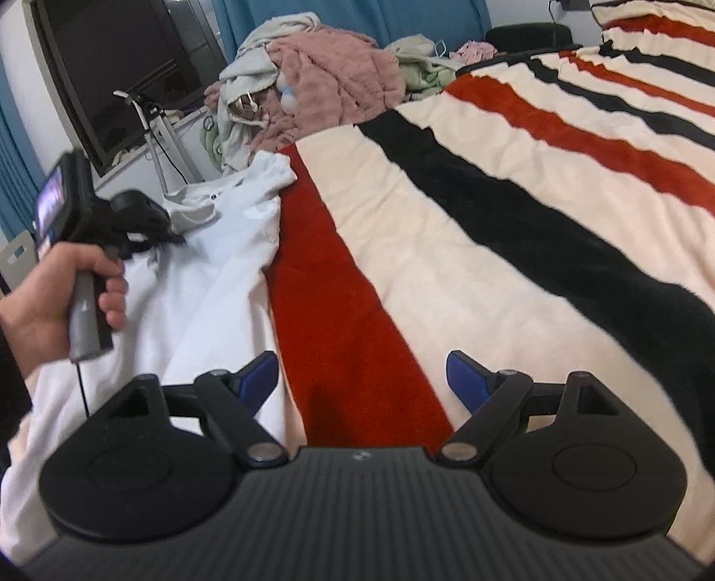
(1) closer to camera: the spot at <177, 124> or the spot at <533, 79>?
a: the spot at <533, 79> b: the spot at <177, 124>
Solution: a
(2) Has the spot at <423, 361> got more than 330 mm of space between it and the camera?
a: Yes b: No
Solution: b
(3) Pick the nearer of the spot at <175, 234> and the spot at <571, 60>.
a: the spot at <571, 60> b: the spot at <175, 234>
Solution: b
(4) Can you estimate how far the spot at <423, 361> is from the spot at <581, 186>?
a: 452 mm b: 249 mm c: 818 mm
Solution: b
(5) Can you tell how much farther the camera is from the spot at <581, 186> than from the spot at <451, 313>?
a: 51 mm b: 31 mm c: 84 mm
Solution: a
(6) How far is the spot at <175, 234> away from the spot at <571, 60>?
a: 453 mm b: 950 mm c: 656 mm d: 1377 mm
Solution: b
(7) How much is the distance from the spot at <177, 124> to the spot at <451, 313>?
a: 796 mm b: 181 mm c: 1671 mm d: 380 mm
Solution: c
